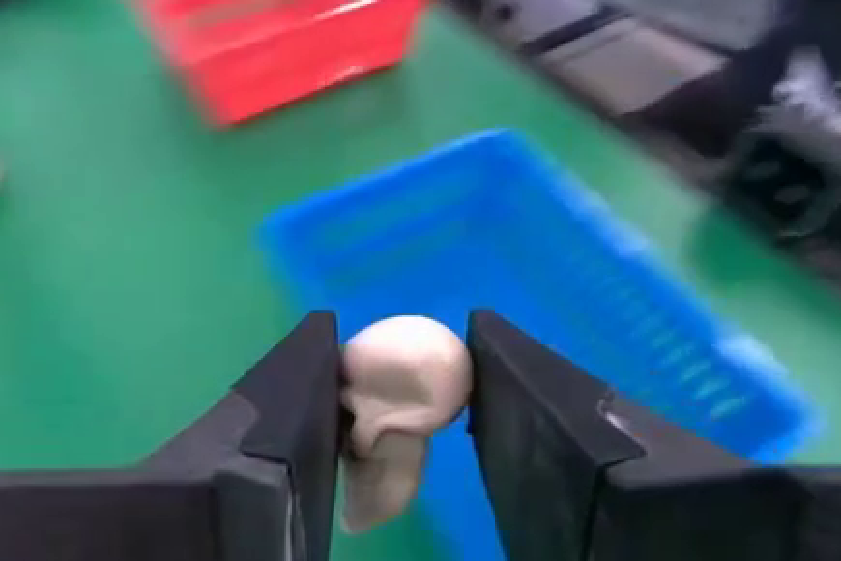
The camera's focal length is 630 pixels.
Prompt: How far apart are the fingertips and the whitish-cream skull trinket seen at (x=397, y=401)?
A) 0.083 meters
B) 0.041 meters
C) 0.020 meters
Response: C

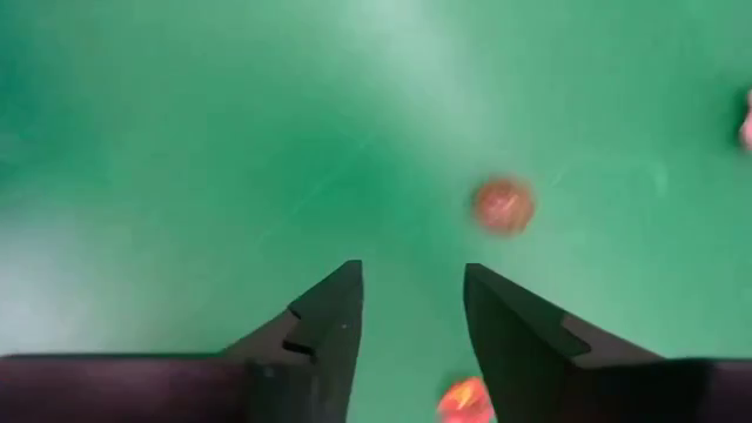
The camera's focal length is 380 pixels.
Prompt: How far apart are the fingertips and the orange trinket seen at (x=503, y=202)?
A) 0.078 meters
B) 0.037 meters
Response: A

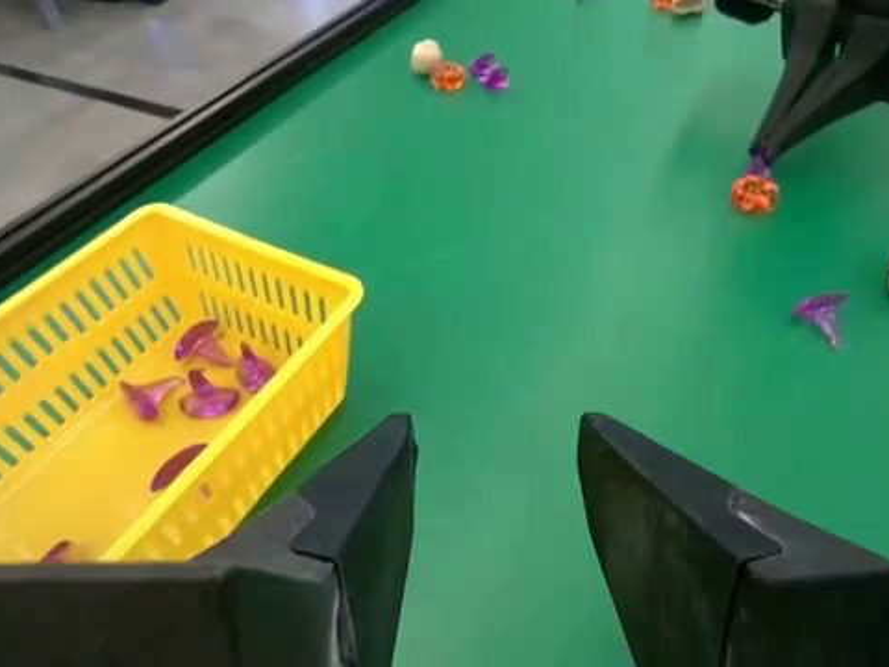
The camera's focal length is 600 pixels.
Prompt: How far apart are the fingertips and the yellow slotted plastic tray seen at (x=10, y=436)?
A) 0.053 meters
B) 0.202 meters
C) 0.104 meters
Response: B

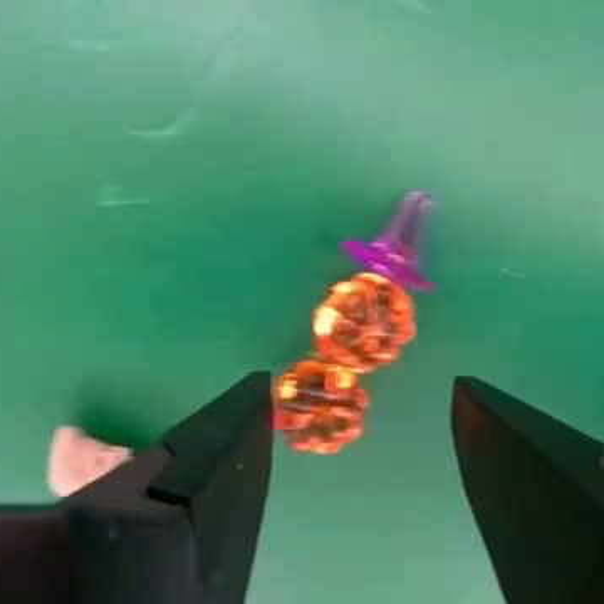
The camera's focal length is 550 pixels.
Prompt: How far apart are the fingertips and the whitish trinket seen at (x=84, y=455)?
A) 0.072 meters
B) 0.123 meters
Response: A

